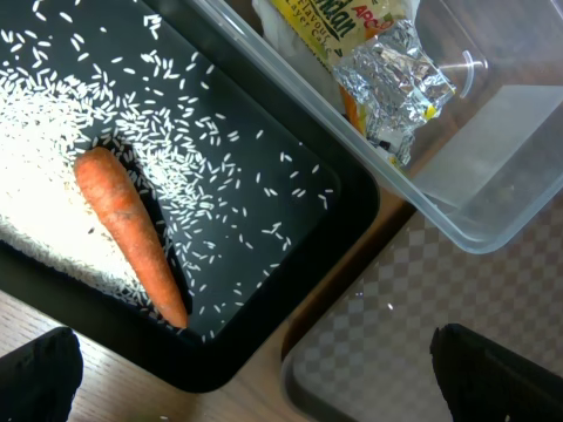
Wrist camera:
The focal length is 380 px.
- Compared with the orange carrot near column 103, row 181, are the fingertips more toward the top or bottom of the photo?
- Bottom.
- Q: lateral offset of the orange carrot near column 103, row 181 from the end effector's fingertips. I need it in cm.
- 8.5 centimeters to the left.
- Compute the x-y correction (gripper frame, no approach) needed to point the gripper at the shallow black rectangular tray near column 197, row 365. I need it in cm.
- 4.1 centimeters to the left / 15.5 centimeters down.
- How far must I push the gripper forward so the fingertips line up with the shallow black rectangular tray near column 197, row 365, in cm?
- 13.3 centimeters.
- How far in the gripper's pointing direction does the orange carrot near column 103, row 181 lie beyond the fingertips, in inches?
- 5.2 inches.
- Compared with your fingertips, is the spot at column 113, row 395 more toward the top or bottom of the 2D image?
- Bottom.
